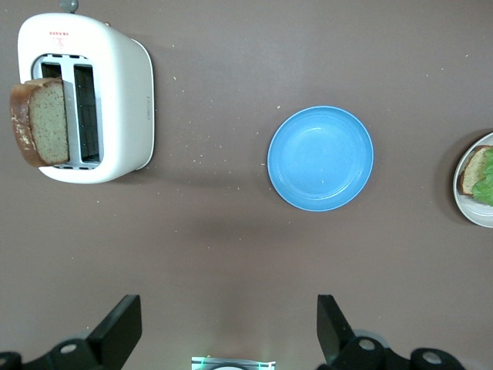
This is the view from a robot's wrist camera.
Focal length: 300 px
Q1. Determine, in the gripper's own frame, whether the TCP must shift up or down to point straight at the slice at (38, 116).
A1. In the tool frame, pointing straight at the slice at (38, 116) requires the gripper to move up.

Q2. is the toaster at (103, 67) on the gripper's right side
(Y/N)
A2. N

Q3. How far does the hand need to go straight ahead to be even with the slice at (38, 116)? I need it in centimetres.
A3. Measured along the approach axis, the fingertips are short of the slice at (38, 116) by 19.5 cm.

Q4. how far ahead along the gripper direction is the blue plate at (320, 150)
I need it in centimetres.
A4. In the gripper's forward direction, the gap from the tips to the blue plate at (320, 150) measures 41.3 cm.

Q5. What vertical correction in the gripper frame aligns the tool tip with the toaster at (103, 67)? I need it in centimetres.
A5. The gripper's vertical error to the toaster at (103, 67), expressed in its own frame, is 19.9 cm up.

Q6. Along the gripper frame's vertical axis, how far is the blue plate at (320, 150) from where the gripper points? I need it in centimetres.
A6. The TCP, moving up or down in the end effector's frame to center on the blue plate at (320, 150), needs to go 9.8 cm up.

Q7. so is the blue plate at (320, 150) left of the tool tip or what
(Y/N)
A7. N

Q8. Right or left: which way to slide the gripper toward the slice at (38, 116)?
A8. With respect to the fingers, the slice at (38, 116) is located on the left.

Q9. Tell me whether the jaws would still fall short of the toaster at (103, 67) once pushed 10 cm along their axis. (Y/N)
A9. Y

